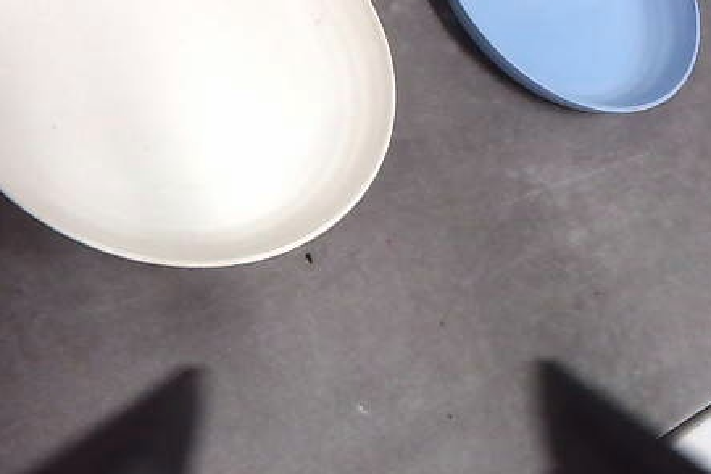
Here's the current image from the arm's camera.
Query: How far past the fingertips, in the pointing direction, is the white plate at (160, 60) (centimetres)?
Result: 24.2 centimetres.
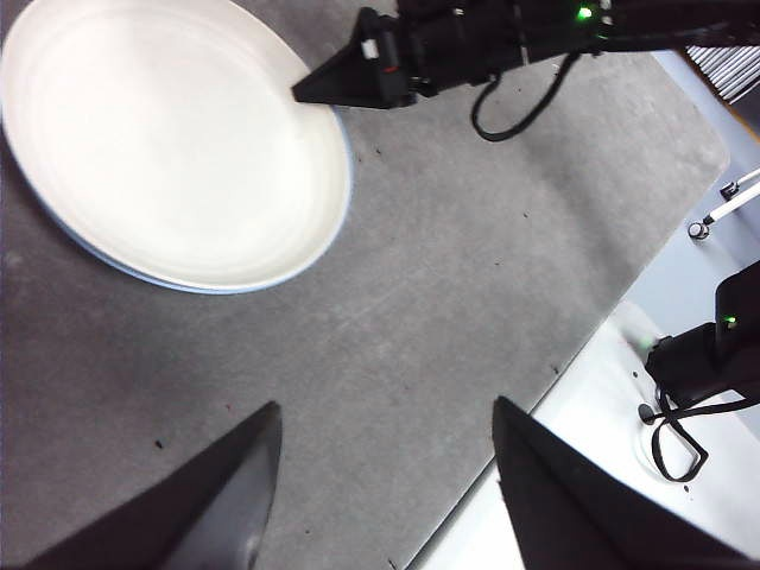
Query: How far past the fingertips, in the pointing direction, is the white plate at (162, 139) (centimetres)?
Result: 25.9 centimetres.
